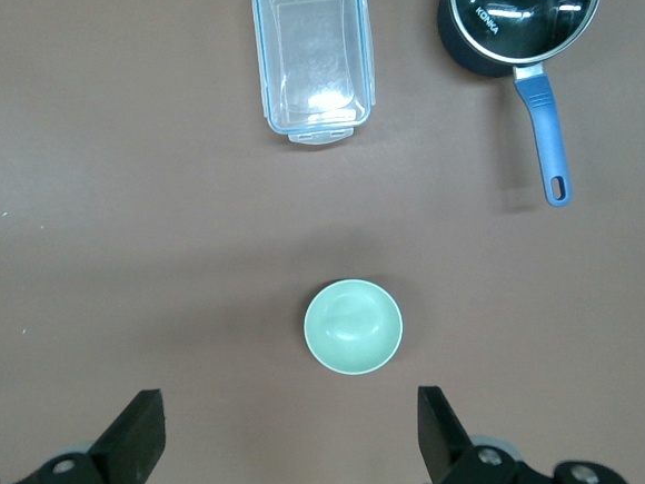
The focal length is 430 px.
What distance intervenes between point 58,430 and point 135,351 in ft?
0.626

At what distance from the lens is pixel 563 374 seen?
63.9 cm

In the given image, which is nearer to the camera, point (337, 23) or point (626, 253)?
point (337, 23)

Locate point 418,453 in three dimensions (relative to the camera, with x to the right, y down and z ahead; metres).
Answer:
(0.149, 0.327, 0.665)

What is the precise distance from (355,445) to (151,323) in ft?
1.199

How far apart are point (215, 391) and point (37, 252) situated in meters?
0.343

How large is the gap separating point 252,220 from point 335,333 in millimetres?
204

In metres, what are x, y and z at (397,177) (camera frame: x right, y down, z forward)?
(0.106, -0.091, 0.610)

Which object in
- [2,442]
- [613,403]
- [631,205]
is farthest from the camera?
[2,442]

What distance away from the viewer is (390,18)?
58.1 centimetres

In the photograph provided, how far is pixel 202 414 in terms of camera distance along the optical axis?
66.9 cm

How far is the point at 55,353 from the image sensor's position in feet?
2.178

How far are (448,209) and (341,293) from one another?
7.63 inches

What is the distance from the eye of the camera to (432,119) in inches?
23.52

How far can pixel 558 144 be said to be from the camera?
50.0cm

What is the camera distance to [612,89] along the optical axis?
0.582 m

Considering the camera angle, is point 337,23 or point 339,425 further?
point 339,425

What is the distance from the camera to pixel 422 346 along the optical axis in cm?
64.3

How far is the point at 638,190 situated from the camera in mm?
599

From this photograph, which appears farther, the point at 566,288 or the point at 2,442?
the point at 2,442

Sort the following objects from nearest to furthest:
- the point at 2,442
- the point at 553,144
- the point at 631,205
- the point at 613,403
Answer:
the point at 553,144, the point at 631,205, the point at 613,403, the point at 2,442

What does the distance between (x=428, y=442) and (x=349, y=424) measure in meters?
0.571

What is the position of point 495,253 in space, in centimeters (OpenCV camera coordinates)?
(24.9, 1.6, 61.9)
